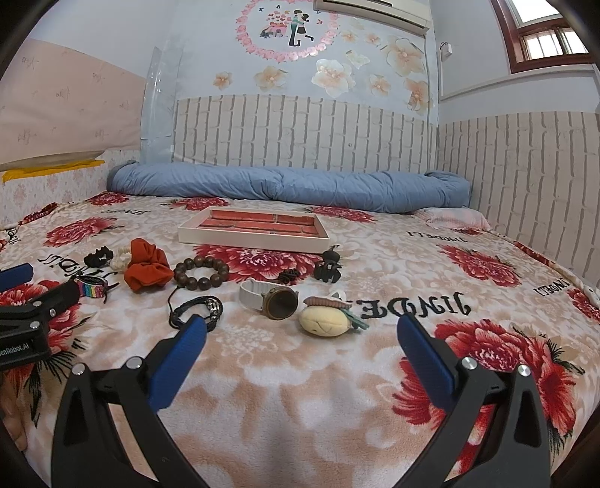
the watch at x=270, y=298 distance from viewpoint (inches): 10.5
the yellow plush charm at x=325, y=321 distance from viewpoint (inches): 8.6
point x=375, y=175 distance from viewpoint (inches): 43.6
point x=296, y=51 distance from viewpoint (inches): 43.9
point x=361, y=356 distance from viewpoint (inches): 8.2
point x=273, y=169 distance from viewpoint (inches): 43.3
